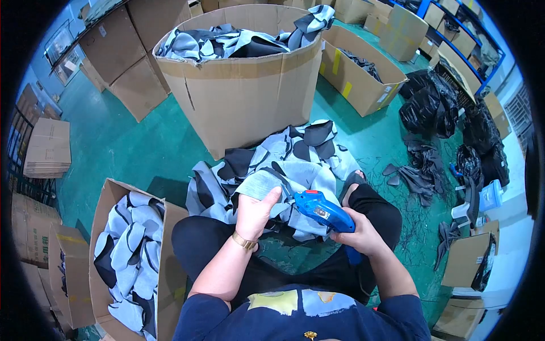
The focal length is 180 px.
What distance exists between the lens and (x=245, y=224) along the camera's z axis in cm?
31.0

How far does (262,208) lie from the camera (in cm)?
30.9

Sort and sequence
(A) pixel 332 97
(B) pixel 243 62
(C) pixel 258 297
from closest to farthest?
(C) pixel 258 297
(B) pixel 243 62
(A) pixel 332 97

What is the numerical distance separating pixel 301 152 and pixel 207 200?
1.606ft

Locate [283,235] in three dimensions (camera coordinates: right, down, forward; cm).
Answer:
(5.1, 27.3, 77.5)

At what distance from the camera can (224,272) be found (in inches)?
11.56

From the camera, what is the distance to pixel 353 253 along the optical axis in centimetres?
30.9

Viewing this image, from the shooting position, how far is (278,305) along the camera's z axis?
23.8 cm

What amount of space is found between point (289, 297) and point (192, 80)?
601 mm

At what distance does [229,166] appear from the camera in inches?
30.50

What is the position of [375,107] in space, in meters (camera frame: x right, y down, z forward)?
(0.673, -0.450, 0.934)

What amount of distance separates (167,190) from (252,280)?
0.73 metres

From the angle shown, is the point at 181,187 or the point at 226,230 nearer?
the point at 226,230

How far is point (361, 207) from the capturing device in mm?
535

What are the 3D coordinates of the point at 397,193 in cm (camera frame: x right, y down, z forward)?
(75.2, 10.5, 85.4)

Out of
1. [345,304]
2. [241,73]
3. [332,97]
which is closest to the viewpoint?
[345,304]

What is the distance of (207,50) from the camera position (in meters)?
0.53

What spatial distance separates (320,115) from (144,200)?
3.364ft

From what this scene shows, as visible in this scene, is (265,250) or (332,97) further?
(332,97)

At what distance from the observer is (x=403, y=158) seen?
0.92 m

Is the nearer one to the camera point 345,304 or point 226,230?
point 345,304

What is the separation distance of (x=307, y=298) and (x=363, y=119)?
1.09 meters

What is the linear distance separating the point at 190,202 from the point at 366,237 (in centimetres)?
69.7
